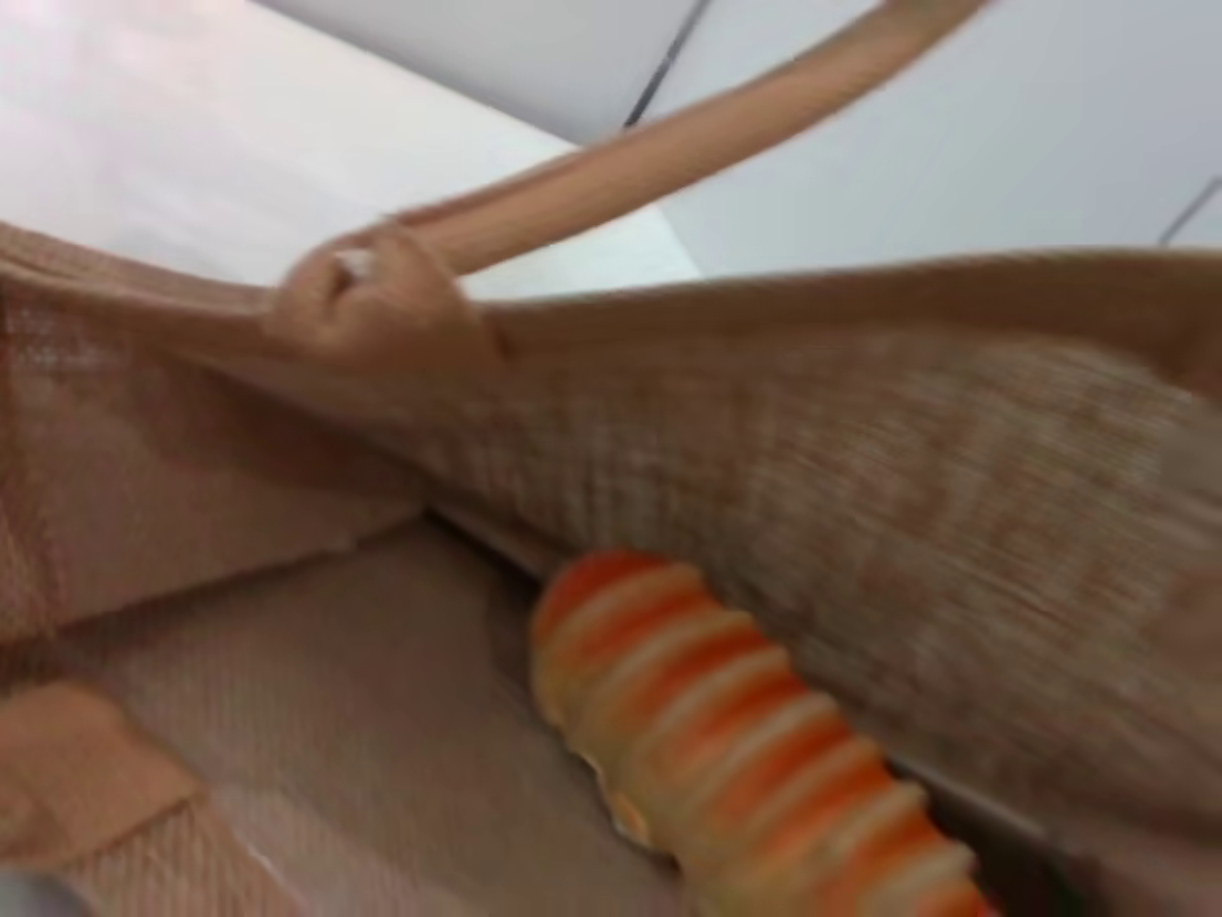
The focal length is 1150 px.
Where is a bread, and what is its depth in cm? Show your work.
Position in the image: (745, 747)
Edges: (663, 854), (825, 695)
Span in the image = √((825 - 663)² + (854 - 695)²) = 227 px
Real span ≈ 5.2 cm
Distance = focal length × real span / span in the image = 1150 × 5.2 / 227 = 26.3 cm
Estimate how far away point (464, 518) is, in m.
0.309
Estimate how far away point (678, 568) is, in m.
0.276
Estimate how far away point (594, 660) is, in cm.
26.8
